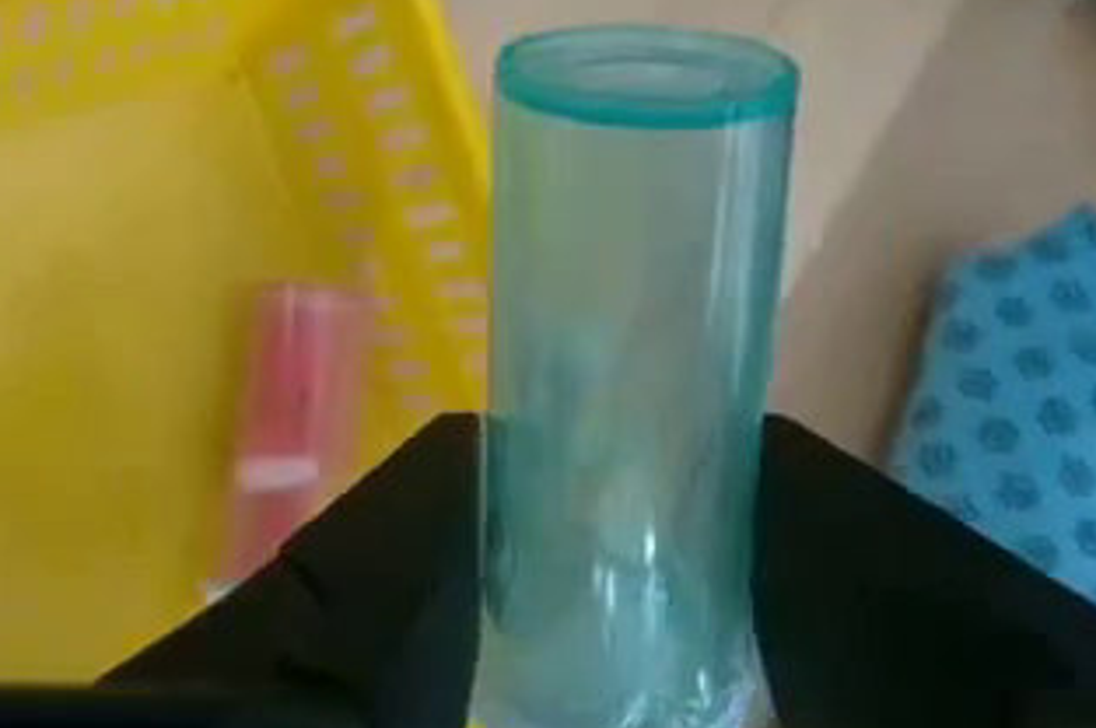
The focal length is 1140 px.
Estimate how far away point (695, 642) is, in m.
0.096
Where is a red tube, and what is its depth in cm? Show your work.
Pixel: (292, 428)
Endpoints: (235, 425), (356, 443)
Span in the image = √((356 − 235)² + (443 − 425)²) = 122 px
Real span ≈ 2.3 cm
Distance = focal length × real span ÷ span in the image = 1140 × 2.3 ÷ 122 = 21.5 cm
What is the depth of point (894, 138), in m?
0.345
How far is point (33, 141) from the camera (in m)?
0.215
